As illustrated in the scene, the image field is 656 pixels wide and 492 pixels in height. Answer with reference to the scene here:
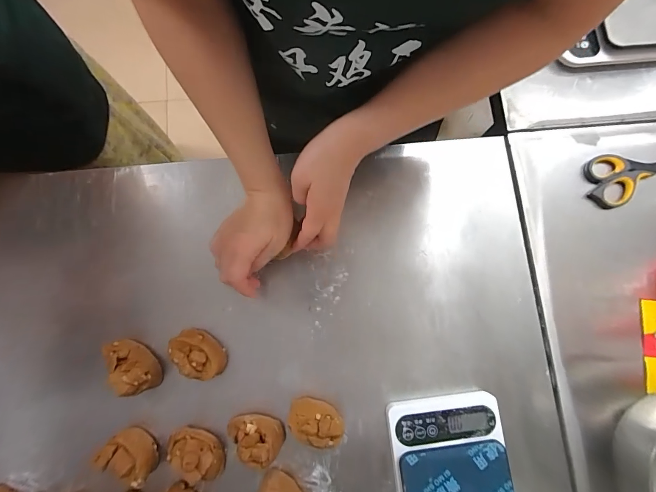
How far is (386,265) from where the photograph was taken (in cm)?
45.0

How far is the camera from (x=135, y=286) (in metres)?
0.449

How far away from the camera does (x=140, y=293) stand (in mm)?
446

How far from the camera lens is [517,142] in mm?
481

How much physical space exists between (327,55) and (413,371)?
0.367 meters

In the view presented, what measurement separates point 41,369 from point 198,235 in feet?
0.860

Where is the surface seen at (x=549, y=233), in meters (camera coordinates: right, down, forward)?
(0.305, -0.018, 0.457)

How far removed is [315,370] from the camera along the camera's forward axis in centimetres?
41.5

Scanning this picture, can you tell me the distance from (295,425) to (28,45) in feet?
2.148

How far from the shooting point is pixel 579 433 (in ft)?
1.325

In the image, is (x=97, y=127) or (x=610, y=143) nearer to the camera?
(x=610, y=143)

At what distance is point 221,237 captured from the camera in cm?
38.8

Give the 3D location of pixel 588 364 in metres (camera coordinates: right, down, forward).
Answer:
(0.333, 0.151, 0.424)

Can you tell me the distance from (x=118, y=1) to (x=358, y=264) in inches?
70.21

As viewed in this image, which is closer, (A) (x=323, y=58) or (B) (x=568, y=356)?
(A) (x=323, y=58)

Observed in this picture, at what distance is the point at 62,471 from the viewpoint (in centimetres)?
39.5

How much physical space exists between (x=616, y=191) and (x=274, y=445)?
0.569 meters

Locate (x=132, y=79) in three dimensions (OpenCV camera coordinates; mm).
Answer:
(-903, -766, 1524)

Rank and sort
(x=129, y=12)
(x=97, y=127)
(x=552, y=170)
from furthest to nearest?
(x=129, y=12), (x=97, y=127), (x=552, y=170)

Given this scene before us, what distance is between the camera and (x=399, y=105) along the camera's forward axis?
0.302 meters

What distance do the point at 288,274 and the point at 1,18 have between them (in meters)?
0.519

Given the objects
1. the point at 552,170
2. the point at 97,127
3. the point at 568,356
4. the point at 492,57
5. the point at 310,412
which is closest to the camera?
the point at 492,57

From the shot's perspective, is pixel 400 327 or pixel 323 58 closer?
pixel 323 58
